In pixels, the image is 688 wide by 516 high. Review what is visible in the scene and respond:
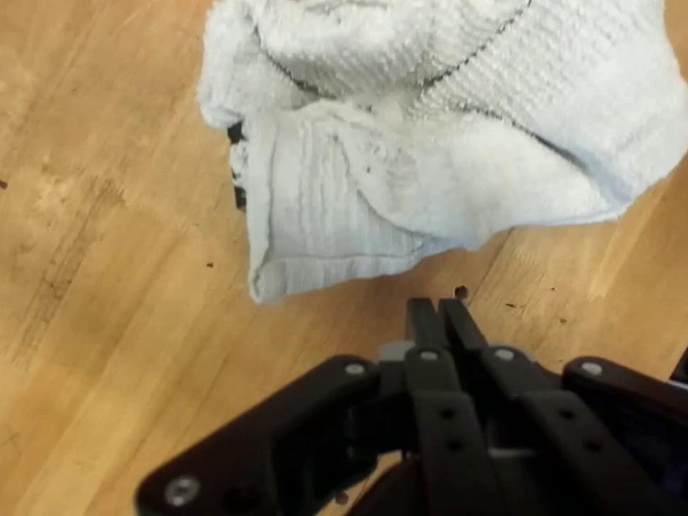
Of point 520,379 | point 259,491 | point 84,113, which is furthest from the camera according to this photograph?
point 84,113

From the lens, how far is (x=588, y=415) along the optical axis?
0.318 ft

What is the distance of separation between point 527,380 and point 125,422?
30.6 centimetres

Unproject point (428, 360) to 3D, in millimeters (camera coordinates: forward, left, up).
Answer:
(126, -20, -25)

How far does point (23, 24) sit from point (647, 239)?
43.3cm

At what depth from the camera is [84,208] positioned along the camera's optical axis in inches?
13.52

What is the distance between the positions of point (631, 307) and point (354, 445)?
299mm

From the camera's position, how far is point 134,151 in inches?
13.53

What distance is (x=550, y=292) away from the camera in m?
0.352

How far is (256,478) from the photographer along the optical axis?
0.290ft

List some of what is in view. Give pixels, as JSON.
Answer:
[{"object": "towel", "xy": [455, 151]}]

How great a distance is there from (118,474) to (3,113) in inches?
9.76

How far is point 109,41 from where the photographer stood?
342mm

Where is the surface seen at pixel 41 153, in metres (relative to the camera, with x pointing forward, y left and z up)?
(0.342, 0.197, 0.068)

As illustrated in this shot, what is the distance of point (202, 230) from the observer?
345 mm

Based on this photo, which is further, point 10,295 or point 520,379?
point 10,295

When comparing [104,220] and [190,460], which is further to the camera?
[104,220]

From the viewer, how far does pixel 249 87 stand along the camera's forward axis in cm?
20.3
